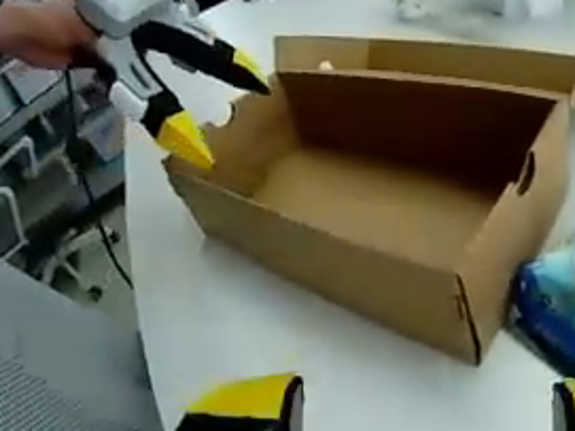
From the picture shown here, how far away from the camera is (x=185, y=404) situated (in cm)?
29.9

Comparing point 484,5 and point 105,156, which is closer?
point 484,5

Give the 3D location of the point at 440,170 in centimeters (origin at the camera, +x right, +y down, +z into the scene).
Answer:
(12.8, -3.7, 36.1)

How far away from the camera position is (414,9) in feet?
2.198

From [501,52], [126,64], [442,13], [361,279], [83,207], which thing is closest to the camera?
[361,279]

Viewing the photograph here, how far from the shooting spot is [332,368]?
0.274 meters

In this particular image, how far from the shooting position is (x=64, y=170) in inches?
83.94

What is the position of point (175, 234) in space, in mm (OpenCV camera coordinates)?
(-119, 21, 460)

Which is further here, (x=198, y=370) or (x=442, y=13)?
(x=442, y=13)

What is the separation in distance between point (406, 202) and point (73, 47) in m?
0.315

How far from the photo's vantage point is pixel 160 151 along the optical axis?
2.110 ft

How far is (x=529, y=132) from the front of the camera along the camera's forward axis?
269 millimetres

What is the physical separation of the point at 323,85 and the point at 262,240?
0.537 feet

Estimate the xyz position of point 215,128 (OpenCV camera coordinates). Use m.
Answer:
(-0.069, -0.078, 0.410)

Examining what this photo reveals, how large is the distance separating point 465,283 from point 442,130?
18.0 cm

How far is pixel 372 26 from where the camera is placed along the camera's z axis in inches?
28.39

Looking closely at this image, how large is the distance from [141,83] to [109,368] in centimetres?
22.1

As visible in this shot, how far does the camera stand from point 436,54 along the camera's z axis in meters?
0.454

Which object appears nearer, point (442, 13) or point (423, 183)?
point (423, 183)

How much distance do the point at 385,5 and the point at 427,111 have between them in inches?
22.95

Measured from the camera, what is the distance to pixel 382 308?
264 mm

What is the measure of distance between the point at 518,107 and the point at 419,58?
233 mm

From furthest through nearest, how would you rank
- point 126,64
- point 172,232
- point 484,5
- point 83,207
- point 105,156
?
point 105,156, point 83,207, point 484,5, point 172,232, point 126,64
